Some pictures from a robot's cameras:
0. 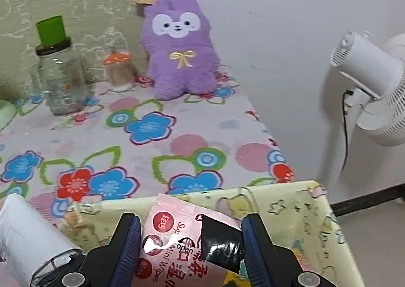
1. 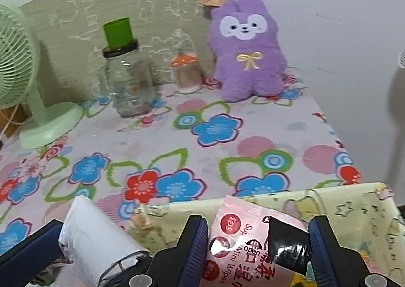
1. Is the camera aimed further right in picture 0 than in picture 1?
yes
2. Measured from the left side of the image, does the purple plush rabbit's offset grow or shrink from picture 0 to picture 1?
grow
